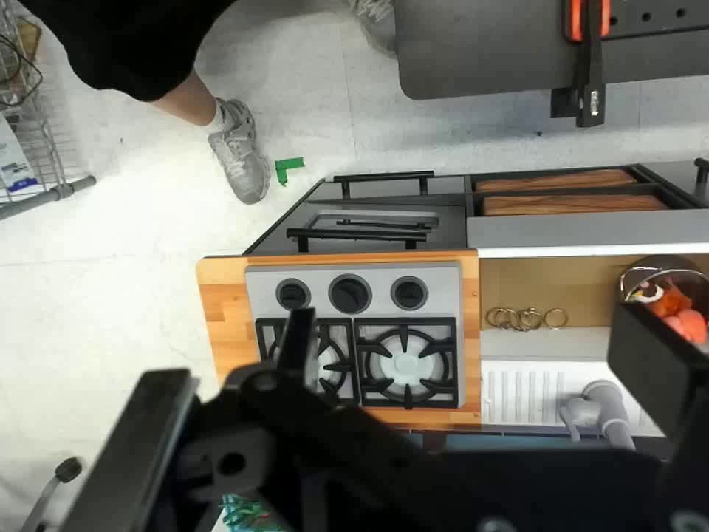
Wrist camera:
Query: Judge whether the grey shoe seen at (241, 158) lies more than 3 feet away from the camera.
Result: yes
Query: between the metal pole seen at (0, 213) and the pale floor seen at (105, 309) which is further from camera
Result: The pale floor, it's more distant.
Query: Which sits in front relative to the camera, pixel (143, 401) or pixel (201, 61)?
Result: Pixel (143, 401) is nearer the lens.
